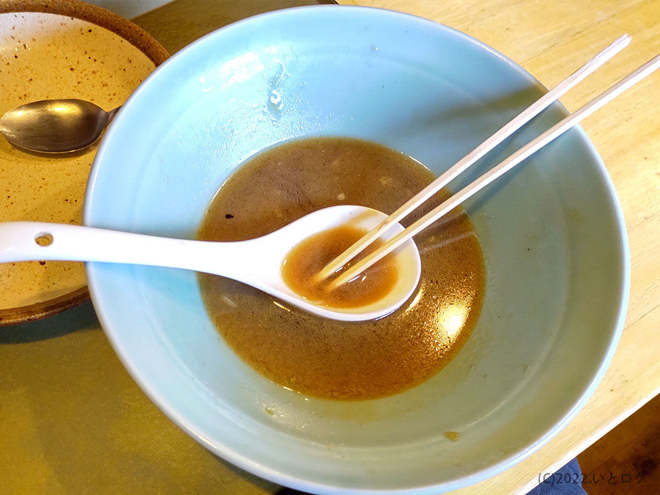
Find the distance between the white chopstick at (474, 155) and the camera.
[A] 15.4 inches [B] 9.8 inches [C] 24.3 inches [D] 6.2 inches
B
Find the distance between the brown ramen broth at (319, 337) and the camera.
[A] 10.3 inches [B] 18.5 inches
A
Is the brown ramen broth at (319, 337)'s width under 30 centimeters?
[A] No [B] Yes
B
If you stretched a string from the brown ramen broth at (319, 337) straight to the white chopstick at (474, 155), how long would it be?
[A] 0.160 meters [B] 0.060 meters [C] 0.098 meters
C
